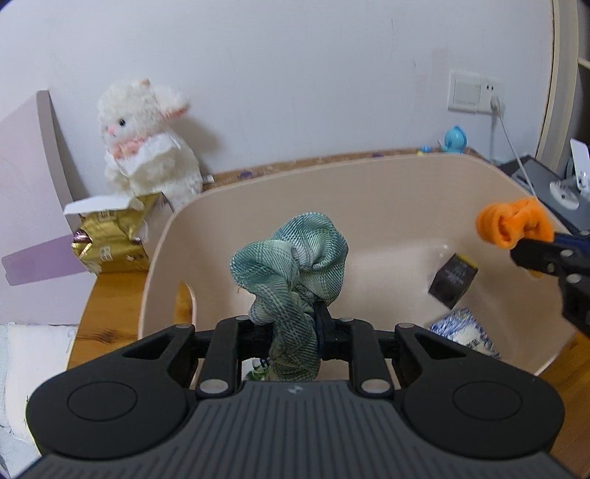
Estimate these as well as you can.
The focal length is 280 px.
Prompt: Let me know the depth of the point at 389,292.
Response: About 267 millimetres.

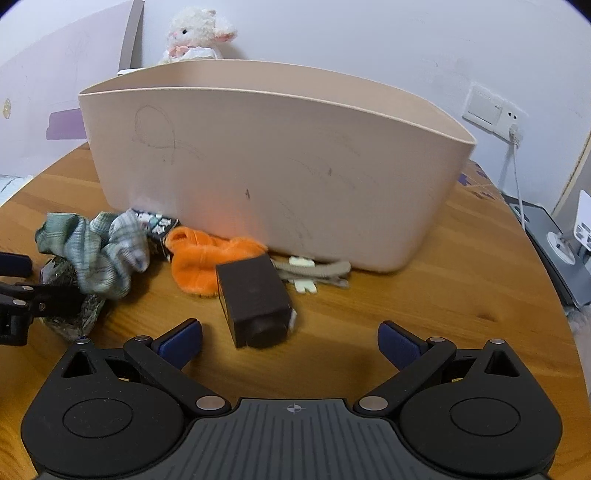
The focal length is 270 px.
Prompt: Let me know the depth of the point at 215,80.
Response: About 281 millimetres.

